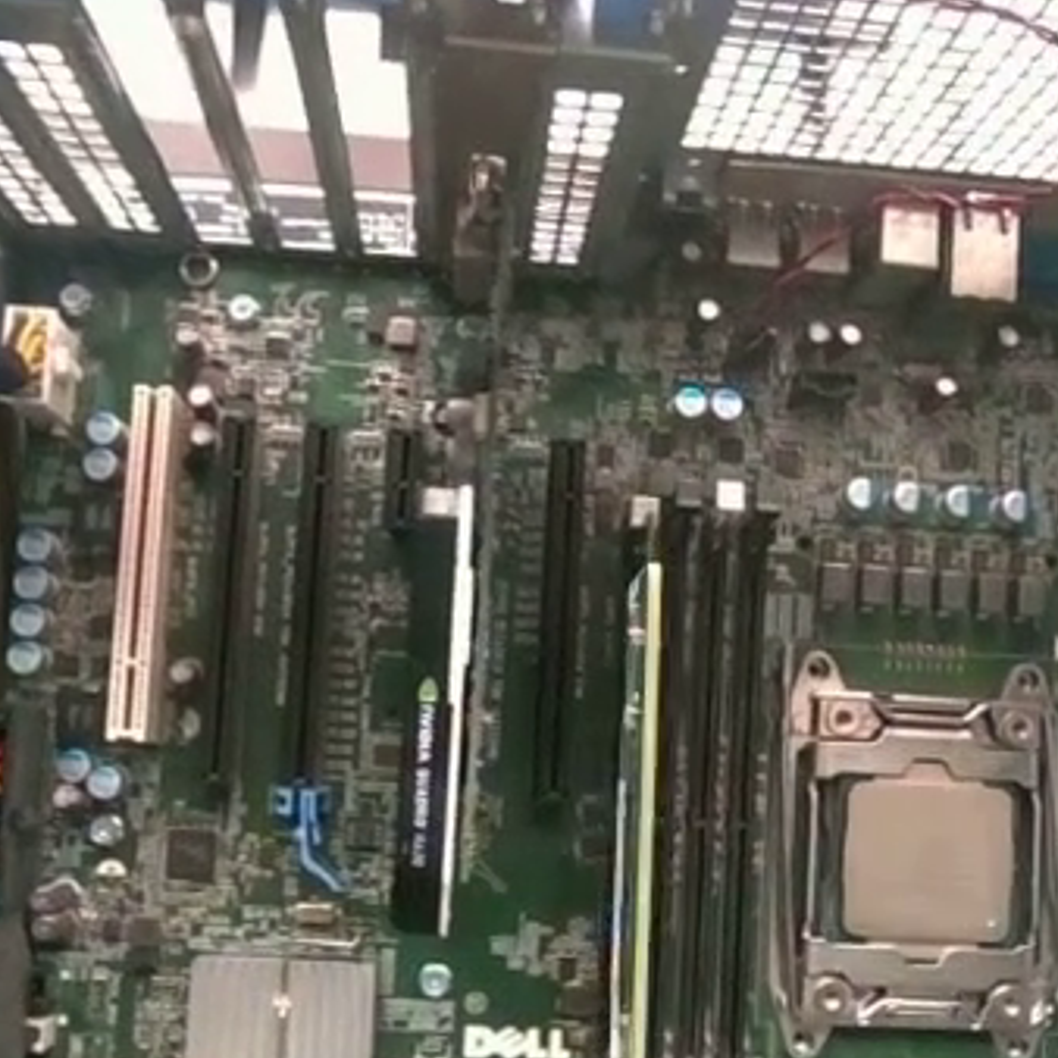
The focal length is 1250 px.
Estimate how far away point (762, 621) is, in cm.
31.4
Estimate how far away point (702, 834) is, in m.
0.311
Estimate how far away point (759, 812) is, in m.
0.316
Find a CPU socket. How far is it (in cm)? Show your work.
Pixel: (921, 846)
Endpoints: (918, 1026), (923, 698)
Size in the image = √((923 − 918)² + (1026 − 698)²) = 328 px
Physical size ≈ 8.3 cm
Depth = focal length × physical size ÷ size in the image = 1250 × 8.3 ÷ 328 = 31.6 cm
